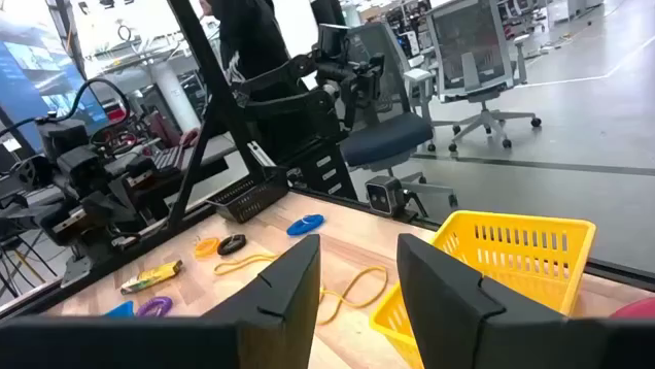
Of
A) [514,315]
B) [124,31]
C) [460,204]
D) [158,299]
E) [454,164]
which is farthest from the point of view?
[124,31]

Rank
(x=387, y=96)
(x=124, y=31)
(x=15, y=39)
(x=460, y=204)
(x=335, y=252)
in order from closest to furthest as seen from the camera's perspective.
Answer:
(x=335, y=252) < (x=15, y=39) < (x=460, y=204) < (x=387, y=96) < (x=124, y=31)

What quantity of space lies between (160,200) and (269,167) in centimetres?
51.5

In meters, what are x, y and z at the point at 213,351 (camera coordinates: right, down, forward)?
(-0.012, 0.018, 0.035)

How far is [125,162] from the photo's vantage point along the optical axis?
58.3cm

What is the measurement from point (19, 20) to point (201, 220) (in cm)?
98.0

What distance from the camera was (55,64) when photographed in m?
1.169

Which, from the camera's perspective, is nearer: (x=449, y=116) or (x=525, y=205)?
(x=525, y=205)

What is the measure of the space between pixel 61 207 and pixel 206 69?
377 millimetres

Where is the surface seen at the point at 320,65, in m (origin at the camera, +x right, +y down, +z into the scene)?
(-0.017, -0.303, 0.853)

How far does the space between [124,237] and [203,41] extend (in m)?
0.466

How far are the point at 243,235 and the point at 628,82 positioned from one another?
11.311 ft

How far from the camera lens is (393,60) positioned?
7.136ft

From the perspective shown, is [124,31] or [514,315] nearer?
[514,315]

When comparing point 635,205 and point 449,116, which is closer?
point 635,205

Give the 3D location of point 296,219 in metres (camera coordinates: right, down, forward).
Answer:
(-0.054, 0.059, 0.577)

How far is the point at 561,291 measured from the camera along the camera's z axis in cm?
25.9

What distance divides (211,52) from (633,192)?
1.923 meters

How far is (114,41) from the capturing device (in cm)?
485.1

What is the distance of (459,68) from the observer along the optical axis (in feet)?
8.122

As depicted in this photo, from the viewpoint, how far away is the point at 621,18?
436.4 cm

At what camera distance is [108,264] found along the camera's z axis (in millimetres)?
659

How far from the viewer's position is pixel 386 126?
81.04 inches
